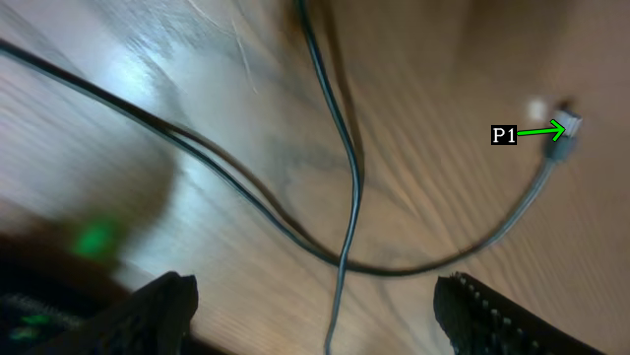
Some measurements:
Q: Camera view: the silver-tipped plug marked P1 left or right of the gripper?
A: Right
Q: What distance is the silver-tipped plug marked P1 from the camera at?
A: 7.6 inches
